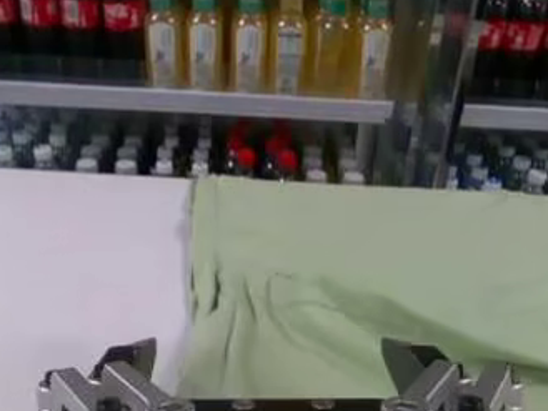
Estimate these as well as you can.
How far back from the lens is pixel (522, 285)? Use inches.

Roughly 14.3 inches

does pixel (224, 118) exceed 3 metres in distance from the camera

Nope

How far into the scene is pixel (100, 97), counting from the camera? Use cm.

Roughly 93.4 centimetres

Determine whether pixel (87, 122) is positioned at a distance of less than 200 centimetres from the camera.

Yep

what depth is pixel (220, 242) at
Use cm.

Roughly 37.8 centimetres

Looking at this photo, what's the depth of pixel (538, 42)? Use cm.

Roughly 97.8 centimetres

